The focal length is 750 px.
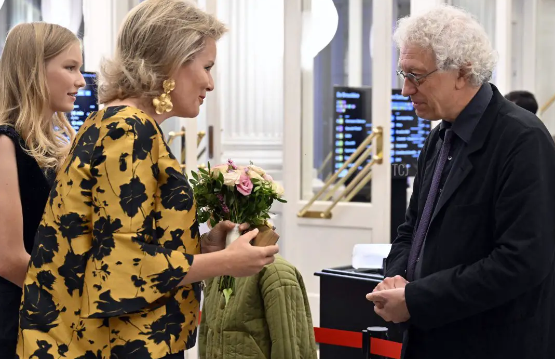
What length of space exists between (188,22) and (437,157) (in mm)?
819

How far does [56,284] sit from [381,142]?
14.1 ft

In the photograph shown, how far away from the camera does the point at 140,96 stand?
5.72 feet

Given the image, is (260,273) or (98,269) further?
(260,273)

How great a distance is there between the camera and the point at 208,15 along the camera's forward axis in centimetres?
181

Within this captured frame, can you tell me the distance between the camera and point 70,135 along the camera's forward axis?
2334 millimetres

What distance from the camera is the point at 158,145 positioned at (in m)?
1.67

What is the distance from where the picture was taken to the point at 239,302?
9.12 feet

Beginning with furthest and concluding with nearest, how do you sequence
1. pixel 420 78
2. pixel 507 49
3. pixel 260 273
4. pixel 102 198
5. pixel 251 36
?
pixel 251 36
pixel 507 49
pixel 260 273
pixel 420 78
pixel 102 198

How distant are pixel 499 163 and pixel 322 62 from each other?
4365mm

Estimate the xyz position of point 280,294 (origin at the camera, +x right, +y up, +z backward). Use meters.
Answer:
(0.01, -0.41, -2.71)

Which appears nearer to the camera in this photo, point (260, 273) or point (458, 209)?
point (458, 209)

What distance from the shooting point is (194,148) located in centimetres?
480

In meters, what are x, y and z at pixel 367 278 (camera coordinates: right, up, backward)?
(0.39, -0.43, -3.30)

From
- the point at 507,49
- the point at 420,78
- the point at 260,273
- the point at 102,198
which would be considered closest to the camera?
the point at 102,198

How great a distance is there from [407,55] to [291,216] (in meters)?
4.19

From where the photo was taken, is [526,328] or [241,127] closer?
[526,328]

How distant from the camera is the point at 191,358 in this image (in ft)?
14.8

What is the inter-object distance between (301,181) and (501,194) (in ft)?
14.3

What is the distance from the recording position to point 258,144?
24.2 feet

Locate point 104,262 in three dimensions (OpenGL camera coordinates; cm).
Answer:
(-38, -18, -163)

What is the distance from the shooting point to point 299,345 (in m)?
2.84

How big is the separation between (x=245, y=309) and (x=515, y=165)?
1280mm
